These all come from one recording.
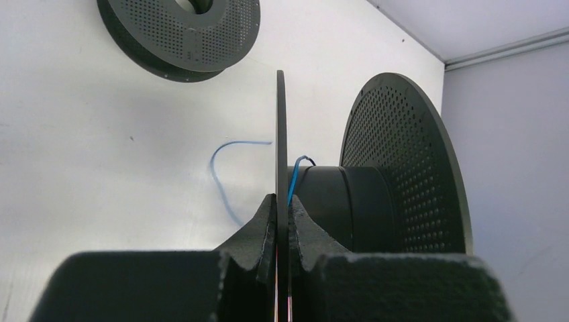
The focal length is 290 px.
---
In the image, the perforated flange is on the right.
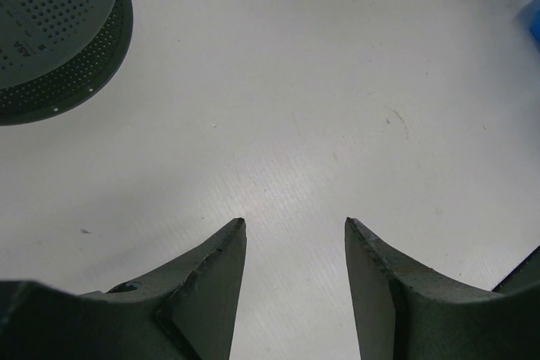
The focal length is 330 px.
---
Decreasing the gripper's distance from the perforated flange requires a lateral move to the left.
